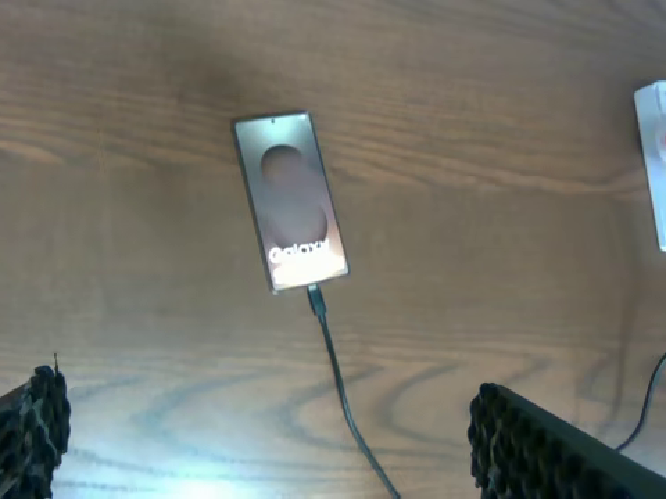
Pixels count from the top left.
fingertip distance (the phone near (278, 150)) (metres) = 0.353
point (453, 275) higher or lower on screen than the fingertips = higher
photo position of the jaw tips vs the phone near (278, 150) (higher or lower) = lower
